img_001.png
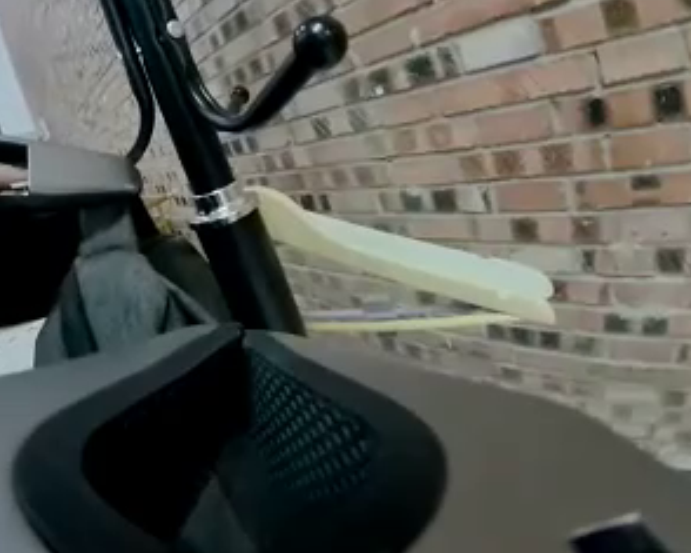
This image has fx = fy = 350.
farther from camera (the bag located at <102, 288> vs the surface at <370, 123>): The surface at <370, 123>
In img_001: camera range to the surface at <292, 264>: 108.3 cm
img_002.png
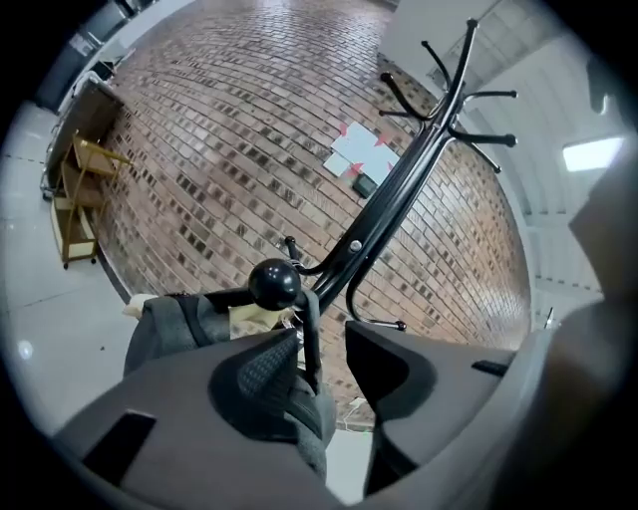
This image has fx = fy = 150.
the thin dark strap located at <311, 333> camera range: 10.6 cm
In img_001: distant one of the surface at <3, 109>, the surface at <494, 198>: The surface at <3, 109>
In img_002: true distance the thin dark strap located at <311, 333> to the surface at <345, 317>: 64.2 cm
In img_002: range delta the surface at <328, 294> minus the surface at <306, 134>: -40.0 cm
